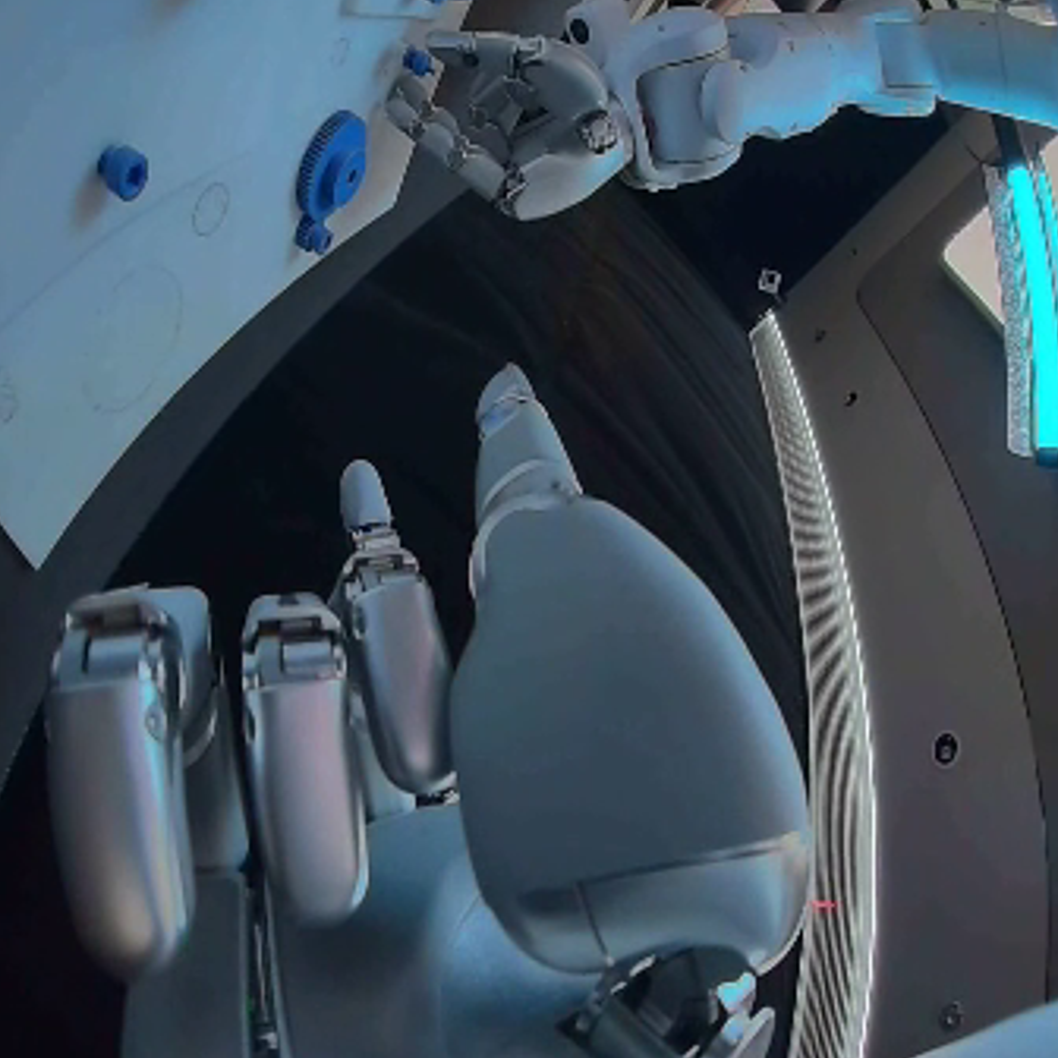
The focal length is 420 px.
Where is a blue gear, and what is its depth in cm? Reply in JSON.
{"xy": [329, 159], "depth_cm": 20.5}
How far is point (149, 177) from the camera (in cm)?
11.1
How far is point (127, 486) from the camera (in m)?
0.217
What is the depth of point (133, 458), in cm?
21.5
